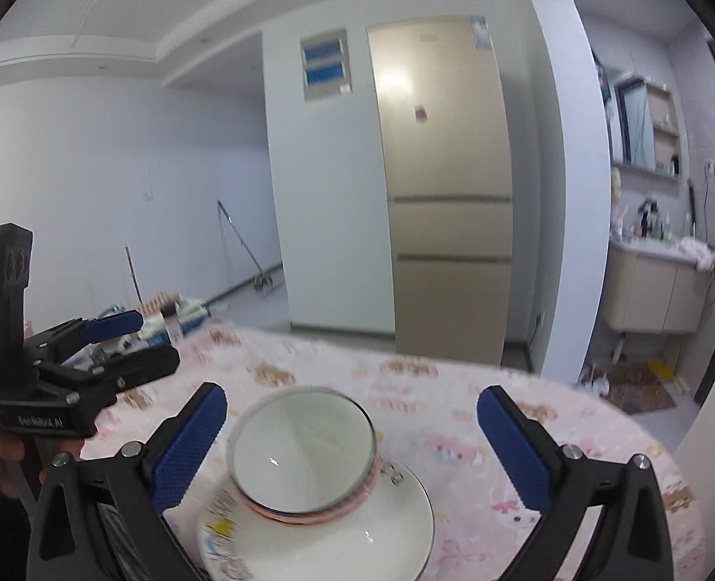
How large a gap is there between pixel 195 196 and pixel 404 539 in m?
3.208

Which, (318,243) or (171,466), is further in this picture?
(318,243)

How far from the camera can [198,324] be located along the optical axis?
2.177ft

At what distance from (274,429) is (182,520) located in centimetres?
17.0

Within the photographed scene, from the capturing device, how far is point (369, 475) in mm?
181

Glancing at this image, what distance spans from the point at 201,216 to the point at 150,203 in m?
0.642

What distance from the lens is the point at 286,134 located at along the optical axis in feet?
5.824

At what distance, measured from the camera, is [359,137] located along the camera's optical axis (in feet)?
5.375

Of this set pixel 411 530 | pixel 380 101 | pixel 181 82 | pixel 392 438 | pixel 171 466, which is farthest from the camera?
pixel 181 82

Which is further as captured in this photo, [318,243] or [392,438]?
[318,243]

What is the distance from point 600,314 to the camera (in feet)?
3.899

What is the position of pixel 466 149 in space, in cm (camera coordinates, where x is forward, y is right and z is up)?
(101.8, 42.7, 55.2)

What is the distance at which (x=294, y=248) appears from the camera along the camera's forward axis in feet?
6.806

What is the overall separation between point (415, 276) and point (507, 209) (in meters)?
0.489

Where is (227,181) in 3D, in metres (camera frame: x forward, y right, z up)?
(3.010, -1.466, 1.255)

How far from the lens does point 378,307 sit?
2.014m

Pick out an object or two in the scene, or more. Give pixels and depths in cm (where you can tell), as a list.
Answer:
- pink cartoon cloth (482, 445)
- white plate (365, 548): 19.0 cm

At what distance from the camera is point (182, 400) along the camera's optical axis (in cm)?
41.9
